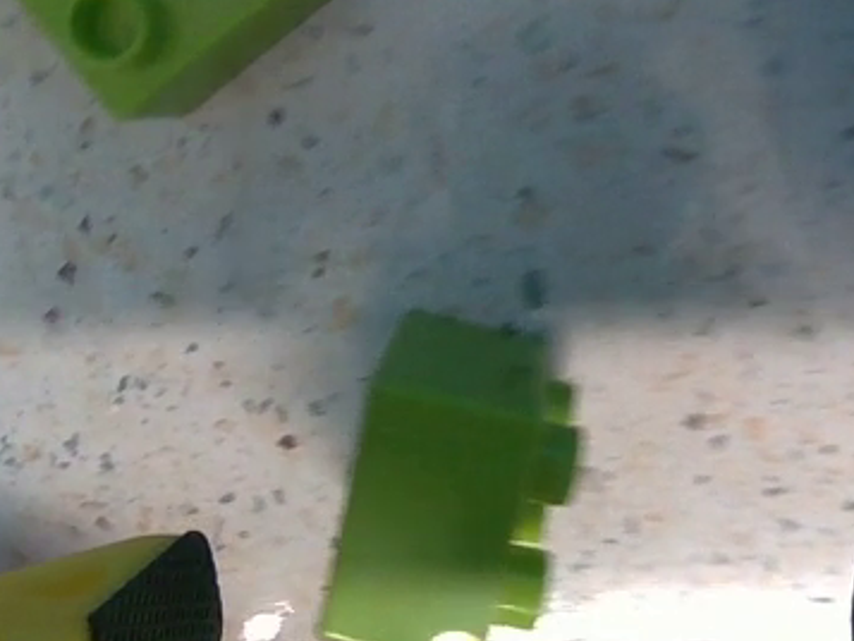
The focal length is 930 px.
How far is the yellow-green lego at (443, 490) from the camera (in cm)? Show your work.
True size ≈ 2.2 cm
Edge pixels: (352, 472), (545, 512)
Size in the image = √((545 − 352)² + (512 − 472)²) = 197 px
Distance from the camera = focal length × true size / size in the image = 930 × 2.2 / 197 = 10.4 cm
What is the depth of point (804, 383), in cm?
12.9
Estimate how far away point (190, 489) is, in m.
0.133
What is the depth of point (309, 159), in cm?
12.5
